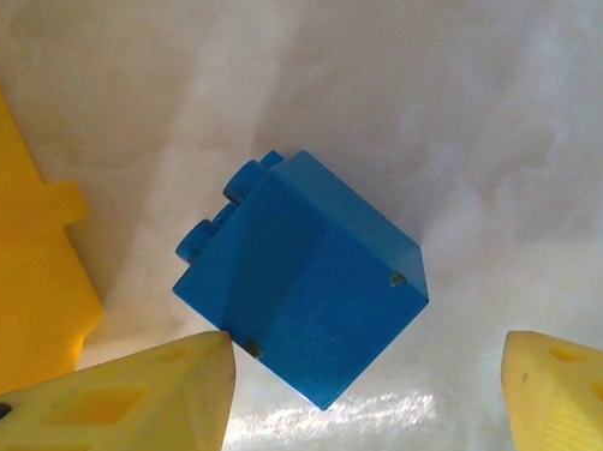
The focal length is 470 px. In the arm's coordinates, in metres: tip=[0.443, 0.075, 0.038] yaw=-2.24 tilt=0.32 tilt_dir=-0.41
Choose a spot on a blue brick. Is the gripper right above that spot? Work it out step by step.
Blue brick: at (300, 272)
Spot straight below the gripper: (369, 354)
Offset right in the image ≈ -0.012 m
Offset up in the image ≈ 0.017 m
Image right, in the arm's axes = (cos(yaw), sin(yaw)) = (cos(-2.24), sin(-2.24)) = (-0.620, -0.784)
Image up, in the arm's axes = (-sin(yaw), cos(yaw)) = (0.784, -0.620)
Move = offset right · image right + offset up · image up = -0.012 · (-0.620, -0.784) + 0.017 · (0.784, -0.620) = (0.021, -0.001) m
Goal = tip + move = (0.443, 0.075) + (0.021, -0.001) = (0.464, 0.074) m
Length of the move = √(0.021² + (-0.001)²) = 0.021 m
Lined up (within 0.02 m)? 0.021 ≥ 0.02, so no
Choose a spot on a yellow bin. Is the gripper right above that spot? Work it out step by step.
Yellow bin: at (18, 281)
Spot straight below the gripper: (369, 354)
Offset right in the image ≈ -0.073 m
Offset up in the image ≈ 0.012 m
Image right, in the arm's axes = (cos(yaw), sin(yaw)) = (cos(-2.24), sin(-2.24)) = (-0.620, -0.784)
Image up, in the arm's axes = (-sin(yaw), cos(yaw)) = (0.784, -0.620)
Move = offset right · image right + offset up · image up = -0.073 · (-0.620, -0.784) + 0.012 · (0.784, -0.620) = (0.055, 0.050) m
Goal = tip + move = (0.443, 0.075) + (0.055, 0.050) = (0.498, 0.125) m
Length of the move = √(0.055² + 0.050²) = 0.074 m
Lined up (within 0.02 m)? 0.074 ≥ 0.02, so no
